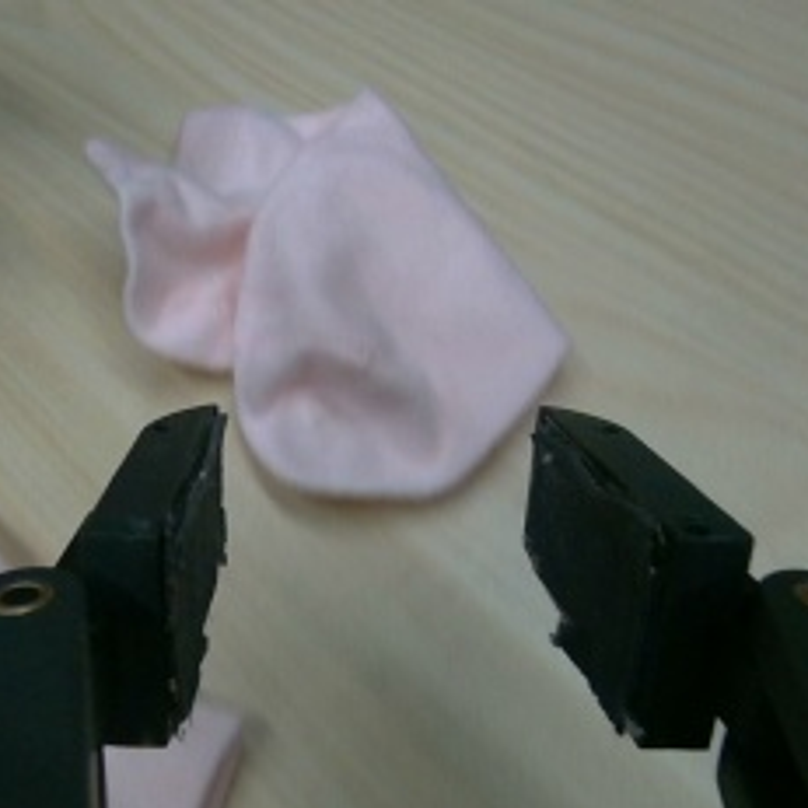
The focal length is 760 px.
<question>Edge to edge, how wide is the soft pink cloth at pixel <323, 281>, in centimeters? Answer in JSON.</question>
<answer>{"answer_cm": 7}</answer>
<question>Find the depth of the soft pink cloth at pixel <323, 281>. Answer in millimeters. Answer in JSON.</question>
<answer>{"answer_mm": 166}</answer>
